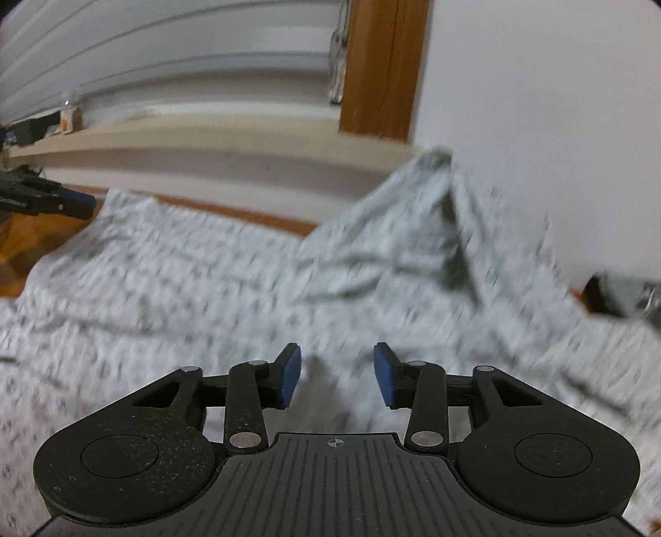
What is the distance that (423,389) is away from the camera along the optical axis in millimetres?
81

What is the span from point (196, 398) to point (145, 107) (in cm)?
57.6

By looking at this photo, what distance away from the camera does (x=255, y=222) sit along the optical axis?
1.185 ft

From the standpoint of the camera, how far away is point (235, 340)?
0.19m

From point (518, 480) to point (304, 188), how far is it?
358mm

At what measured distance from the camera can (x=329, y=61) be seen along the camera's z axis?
1.064ft

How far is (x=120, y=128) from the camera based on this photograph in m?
0.35

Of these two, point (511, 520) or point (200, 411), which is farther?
point (200, 411)

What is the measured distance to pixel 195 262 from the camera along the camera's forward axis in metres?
0.26

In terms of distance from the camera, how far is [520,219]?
31.0 cm

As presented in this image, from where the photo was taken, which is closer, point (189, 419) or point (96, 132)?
point (189, 419)

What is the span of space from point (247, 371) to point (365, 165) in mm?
252

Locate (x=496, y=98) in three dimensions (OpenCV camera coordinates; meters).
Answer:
(0.170, -0.191, 0.253)

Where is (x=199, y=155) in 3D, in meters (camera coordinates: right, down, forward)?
(-0.183, -0.170, 0.371)

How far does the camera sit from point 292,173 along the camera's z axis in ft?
1.16

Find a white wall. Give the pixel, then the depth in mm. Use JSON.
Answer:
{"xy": [537, 103], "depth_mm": 240}

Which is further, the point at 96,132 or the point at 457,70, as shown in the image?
the point at 96,132

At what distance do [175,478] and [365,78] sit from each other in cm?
33.0
